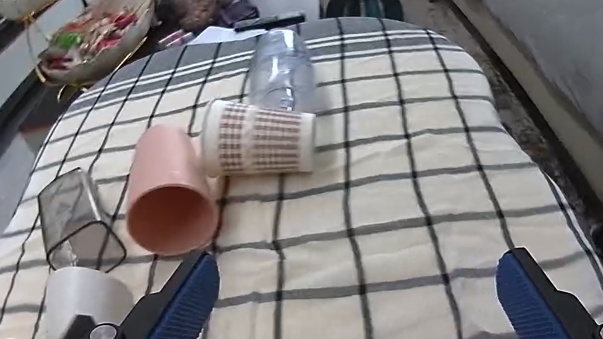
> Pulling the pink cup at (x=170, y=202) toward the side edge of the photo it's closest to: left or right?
Left
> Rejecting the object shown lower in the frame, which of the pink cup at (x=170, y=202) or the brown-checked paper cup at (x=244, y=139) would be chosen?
The brown-checked paper cup
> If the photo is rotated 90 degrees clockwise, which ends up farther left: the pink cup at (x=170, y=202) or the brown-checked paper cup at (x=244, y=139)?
The pink cup
